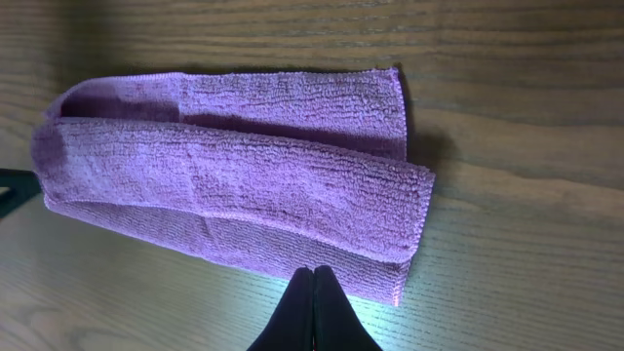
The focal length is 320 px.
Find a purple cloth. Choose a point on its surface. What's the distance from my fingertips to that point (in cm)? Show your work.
Where the fingertips would meet: pixel (308, 290), depth ≈ 9.5 cm
Purple cloth: pixel (244, 169), depth ≈ 18.2 cm
Forward = object depth − fingertip depth = 18.2 − 9.5 = 8.7 cm
Right of the fingertips ≈ -3.7 cm
Down from the fingertips ≈ -3.8 cm
Distance = √(forward² + right² + down²) = √(8.7² + (-3.7)² + (-3.8)²) = 10.2 cm
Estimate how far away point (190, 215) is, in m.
0.22
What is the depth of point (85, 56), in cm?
24.8
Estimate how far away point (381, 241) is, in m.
0.16
